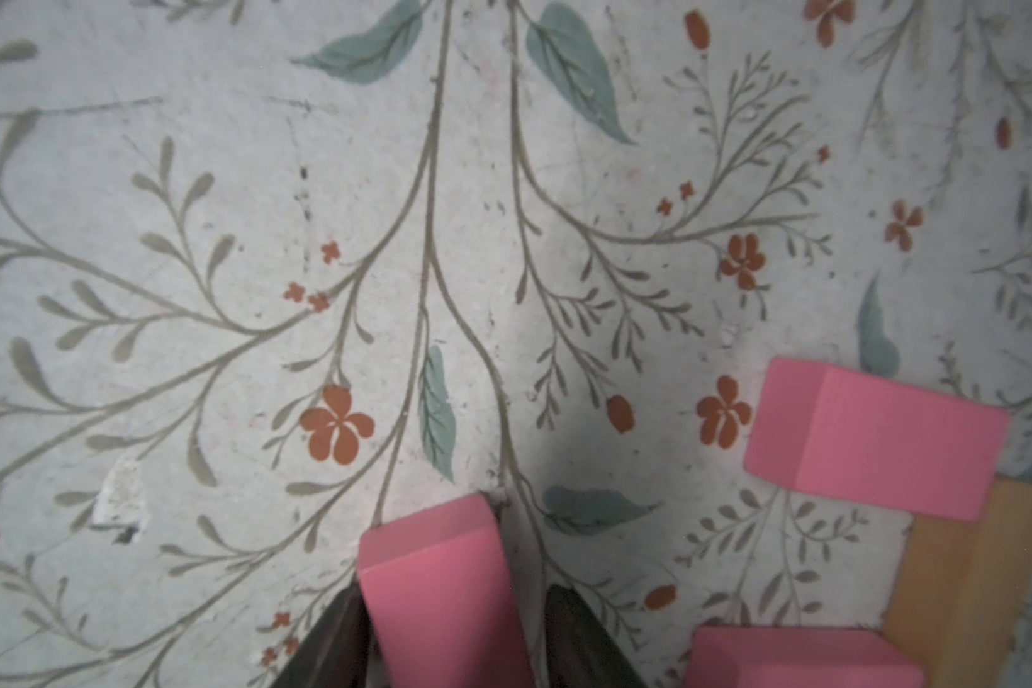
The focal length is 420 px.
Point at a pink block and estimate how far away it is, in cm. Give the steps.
Position in the image: (431, 555)
Opposite edges: (383, 658), (520, 622)
Apparent size = √((520 - 383)² + (658 - 622)²) = 142 px
Real size ≈ 2.8 cm
Distance from the camera = focal length × real size / apparent size = 420 × 2.8 / 142 = 8.3 cm
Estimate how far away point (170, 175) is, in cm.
8.0
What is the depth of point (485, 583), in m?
0.084
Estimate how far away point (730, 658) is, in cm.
10.4
